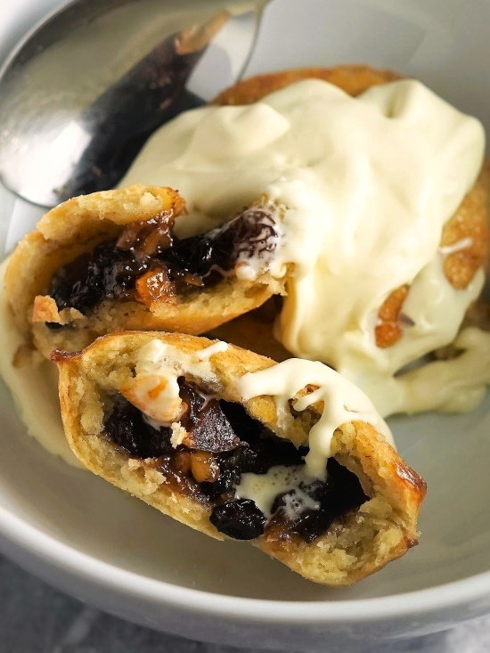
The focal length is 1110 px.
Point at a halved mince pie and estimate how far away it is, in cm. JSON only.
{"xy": [240, 452], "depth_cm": 18.3}
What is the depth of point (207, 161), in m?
0.22
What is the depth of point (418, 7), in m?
0.25
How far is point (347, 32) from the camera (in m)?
0.25
